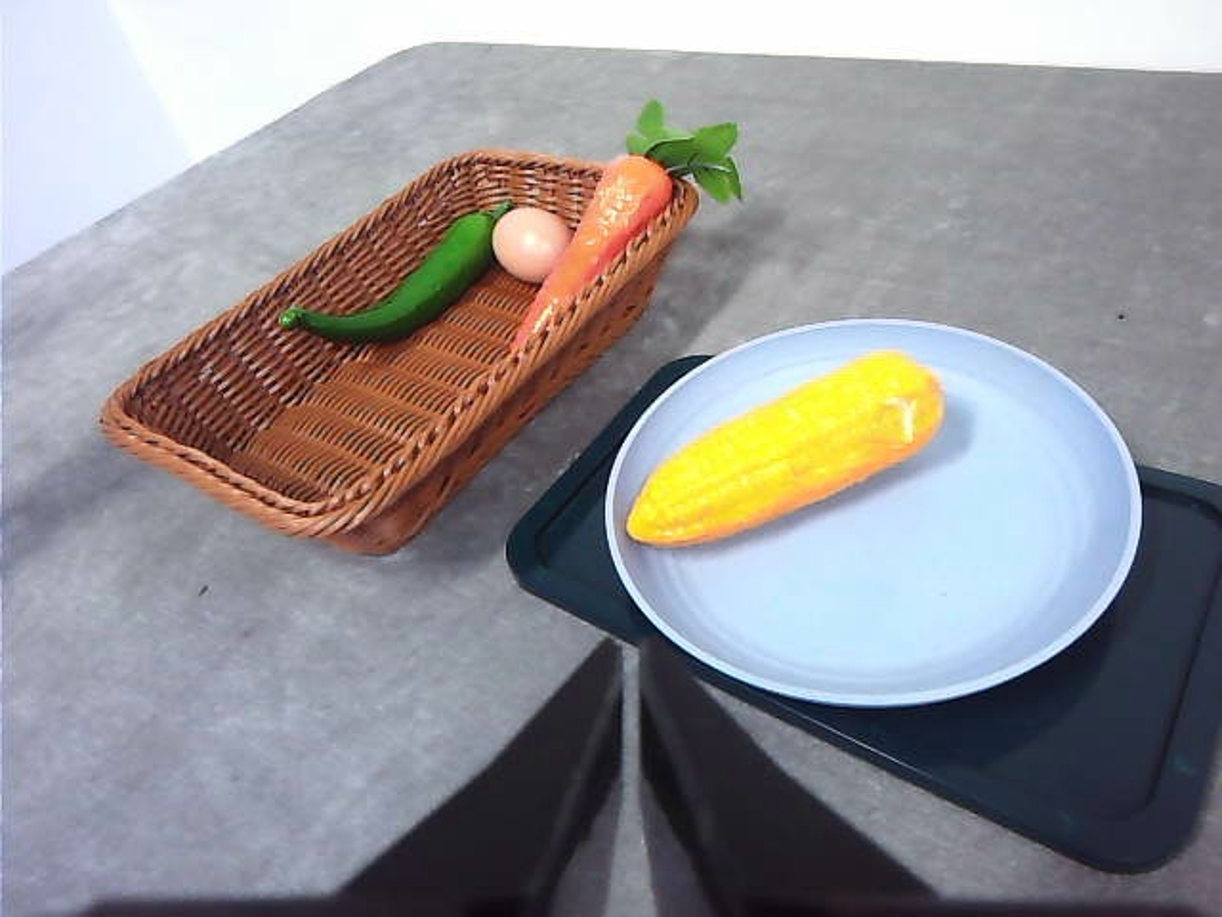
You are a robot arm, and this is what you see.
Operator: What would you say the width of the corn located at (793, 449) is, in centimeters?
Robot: 4 centimeters
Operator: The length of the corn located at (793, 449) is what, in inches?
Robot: 5 inches
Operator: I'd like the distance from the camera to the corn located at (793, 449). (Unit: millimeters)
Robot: 333 millimeters
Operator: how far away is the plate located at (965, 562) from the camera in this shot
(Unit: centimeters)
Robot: 33 centimeters
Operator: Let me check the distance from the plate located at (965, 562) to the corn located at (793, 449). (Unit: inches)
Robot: 3 inches
